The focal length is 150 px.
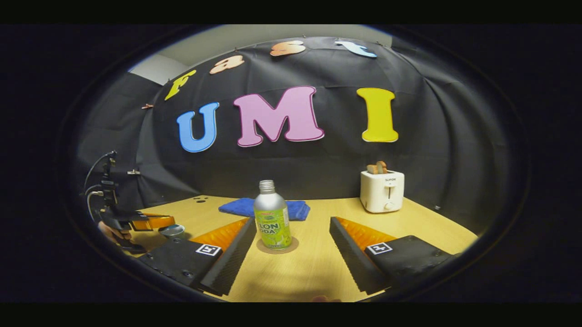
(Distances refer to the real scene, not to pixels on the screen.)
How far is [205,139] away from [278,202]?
2.023ft

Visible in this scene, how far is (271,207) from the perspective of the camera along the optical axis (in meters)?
0.264

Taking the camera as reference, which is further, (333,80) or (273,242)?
(333,80)

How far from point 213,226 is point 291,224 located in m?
0.248

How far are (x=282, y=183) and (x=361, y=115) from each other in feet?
1.541

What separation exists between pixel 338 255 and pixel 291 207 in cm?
28.0

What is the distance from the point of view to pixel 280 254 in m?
0.273

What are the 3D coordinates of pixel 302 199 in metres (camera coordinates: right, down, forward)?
(0.066, 0.106, 0.654)

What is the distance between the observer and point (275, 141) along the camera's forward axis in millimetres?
599

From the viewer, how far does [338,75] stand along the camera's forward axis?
0.473 metres

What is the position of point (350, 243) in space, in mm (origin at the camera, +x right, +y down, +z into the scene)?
(47, 56, 94)

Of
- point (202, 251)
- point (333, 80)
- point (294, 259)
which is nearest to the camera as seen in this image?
point (202, 251)

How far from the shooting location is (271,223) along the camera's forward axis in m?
0.266

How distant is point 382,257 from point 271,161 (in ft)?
1.950

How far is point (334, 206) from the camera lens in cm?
54.0

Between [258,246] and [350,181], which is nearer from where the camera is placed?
[258,246]

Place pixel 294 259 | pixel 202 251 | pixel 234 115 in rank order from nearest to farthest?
pixel 202 251 → pixel 294 259 → pixel 234 115

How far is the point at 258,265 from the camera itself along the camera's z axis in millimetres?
231

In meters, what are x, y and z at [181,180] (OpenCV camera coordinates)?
(-0.669, 0.016, 0.773)

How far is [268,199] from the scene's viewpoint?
0.882 ft

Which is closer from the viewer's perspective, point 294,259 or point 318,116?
point 294,259

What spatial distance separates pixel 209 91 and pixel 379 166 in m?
0.900

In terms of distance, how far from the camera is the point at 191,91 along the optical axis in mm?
610
